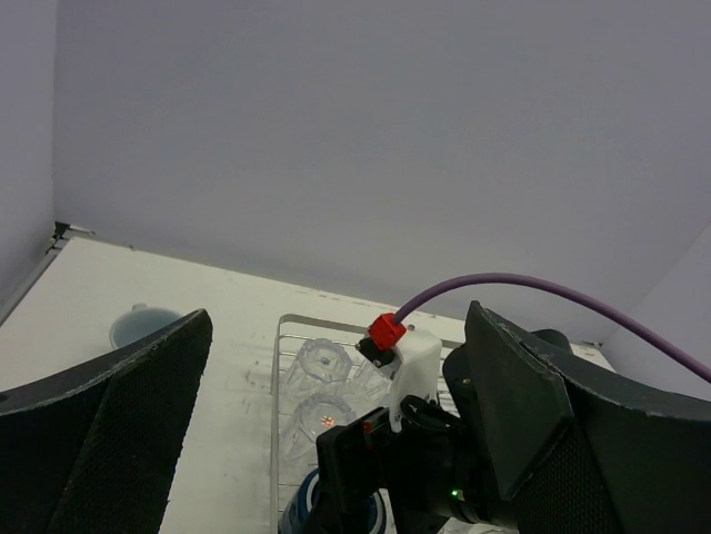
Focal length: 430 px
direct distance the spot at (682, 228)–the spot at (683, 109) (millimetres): 268
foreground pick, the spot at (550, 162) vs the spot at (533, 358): spot at (533, 358)
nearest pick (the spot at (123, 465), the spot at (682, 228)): spot at (123, 465)
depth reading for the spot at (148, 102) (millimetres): 628
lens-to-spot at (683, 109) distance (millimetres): 733
